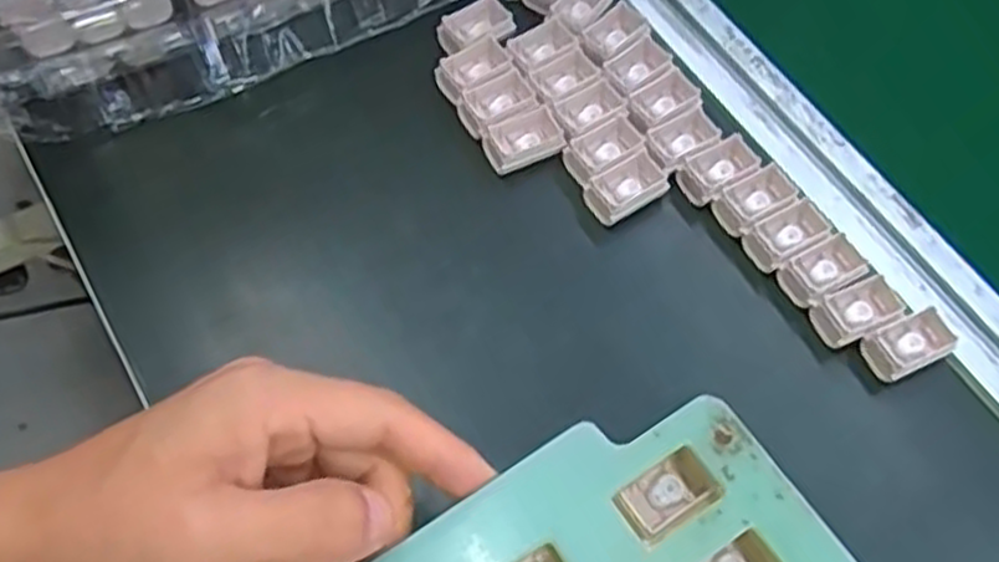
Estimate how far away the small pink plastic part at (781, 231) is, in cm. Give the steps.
Edge pixels: (750, 258), (821, 212)
Real span ≈ 3.8 cm
Span in the image = √((821 − 750)² + (258 − 212)²) = 85 px
Focal length ≈ 900 px
Depth = focal length × real span / span in the image = 900 × 3.8 / 85 = 40.2 cm
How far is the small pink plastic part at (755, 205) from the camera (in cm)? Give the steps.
Edge pixels: (717, 221), (786, 176)
Real span ≈ 3.7 cm
Span in the image = √((786 − 717)² + (221 − 176)²) = 82 px
Depth = focal length × real span / span in the image = 900 × 3.7 / 82 = 40.6 cm
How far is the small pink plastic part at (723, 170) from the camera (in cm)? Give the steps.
Edge pixels: (682, 192), (749, 147)
Real span ≈ 3.7 cm
Span in the image = √((749 − 682)² + (192 − 147)²) = 81 px
Depth = focal length × real span / span in the image = 900 × 3.7 / 81 = 41.1 cm
